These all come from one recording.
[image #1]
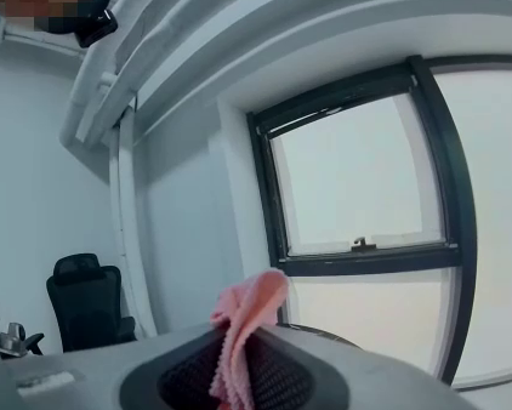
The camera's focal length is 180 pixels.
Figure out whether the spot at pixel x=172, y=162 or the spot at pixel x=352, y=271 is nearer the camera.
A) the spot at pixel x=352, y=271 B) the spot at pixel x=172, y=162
A
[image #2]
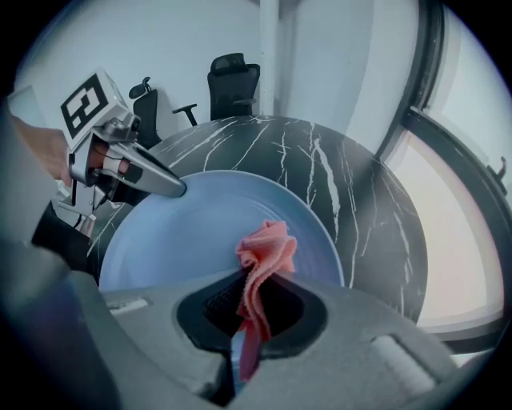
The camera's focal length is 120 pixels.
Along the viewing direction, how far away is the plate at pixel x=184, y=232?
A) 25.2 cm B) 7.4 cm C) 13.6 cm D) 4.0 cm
C
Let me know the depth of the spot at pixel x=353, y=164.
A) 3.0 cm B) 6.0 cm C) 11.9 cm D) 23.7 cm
D
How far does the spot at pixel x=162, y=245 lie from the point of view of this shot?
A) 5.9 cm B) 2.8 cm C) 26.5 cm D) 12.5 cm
D
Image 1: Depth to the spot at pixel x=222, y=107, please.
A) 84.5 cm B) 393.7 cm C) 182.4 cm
A
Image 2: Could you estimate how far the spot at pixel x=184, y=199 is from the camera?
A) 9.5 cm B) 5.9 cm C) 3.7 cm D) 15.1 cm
D
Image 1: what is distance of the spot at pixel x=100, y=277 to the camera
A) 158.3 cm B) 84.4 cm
B
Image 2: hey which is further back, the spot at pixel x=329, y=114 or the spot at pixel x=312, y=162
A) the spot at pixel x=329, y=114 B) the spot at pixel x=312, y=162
A
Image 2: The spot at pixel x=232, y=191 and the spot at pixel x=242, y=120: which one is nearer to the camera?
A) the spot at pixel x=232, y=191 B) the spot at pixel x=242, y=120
A
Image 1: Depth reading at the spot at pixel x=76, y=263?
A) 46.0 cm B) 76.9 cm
B
